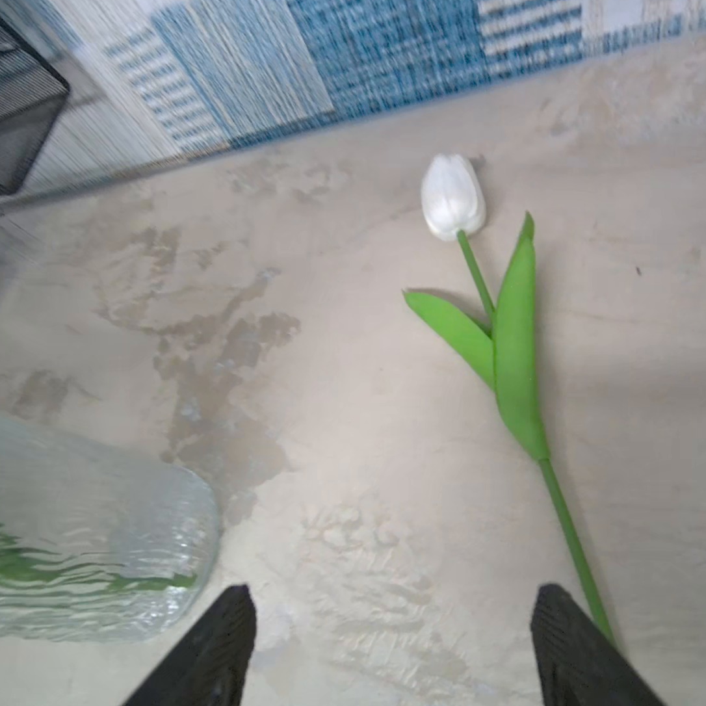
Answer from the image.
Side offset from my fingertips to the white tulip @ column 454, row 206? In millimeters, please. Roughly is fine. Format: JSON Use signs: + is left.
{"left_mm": -36}
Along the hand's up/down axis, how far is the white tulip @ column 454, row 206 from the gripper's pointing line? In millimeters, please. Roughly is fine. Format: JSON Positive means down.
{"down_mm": -52}
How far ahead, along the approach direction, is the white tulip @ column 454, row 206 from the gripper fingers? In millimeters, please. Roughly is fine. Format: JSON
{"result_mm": 188}
